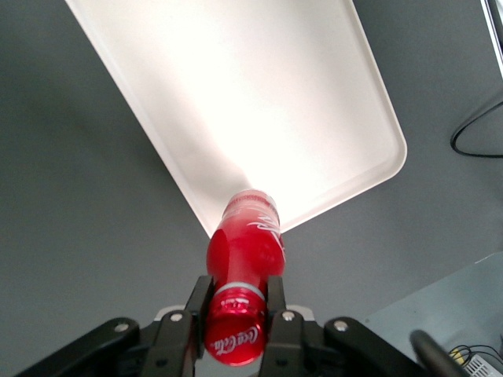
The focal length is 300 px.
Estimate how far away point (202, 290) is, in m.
0.135
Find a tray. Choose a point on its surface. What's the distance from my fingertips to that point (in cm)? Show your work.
Where the fingertips would meet: pixel (236, 293), depth ≈ 15.5 cm
Tray: pixel (236, 94), depth ≈ 34.3 cm
Forward = object depth - fingertip depth = 34.3 - 15.5 = 18.8 cm
Right of the fingertips ≈ -1.2 cm
Down from the fingertips ≈ -16.0 cm
Distance = √(forward² + right² + down²) = √(18.8² + (-1.2)² + (-16.0)²) = 24.7 cm
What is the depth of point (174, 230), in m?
0.378
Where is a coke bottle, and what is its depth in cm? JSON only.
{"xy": [244, 251], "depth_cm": 16.0}
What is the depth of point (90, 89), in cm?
32.8
